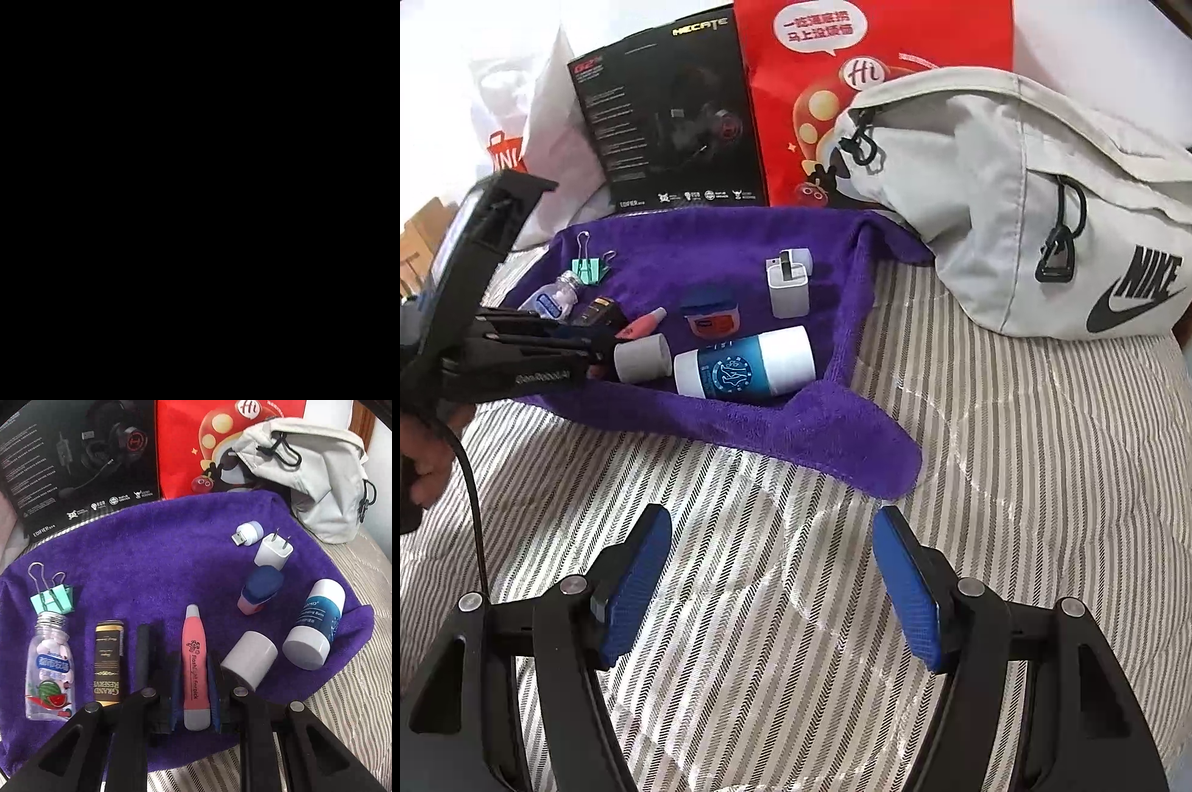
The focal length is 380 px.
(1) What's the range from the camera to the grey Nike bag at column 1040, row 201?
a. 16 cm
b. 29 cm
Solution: a.
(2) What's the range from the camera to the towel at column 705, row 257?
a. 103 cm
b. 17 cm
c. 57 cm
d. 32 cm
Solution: d.
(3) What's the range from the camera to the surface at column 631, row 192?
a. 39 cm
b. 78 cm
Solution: a.
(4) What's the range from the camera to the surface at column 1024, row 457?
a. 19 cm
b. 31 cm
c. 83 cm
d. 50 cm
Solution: a.
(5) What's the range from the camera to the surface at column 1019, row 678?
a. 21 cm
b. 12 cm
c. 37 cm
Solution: b.
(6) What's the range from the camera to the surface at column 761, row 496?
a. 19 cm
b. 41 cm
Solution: a.
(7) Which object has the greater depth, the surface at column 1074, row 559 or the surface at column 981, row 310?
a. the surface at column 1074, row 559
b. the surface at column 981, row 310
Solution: b.
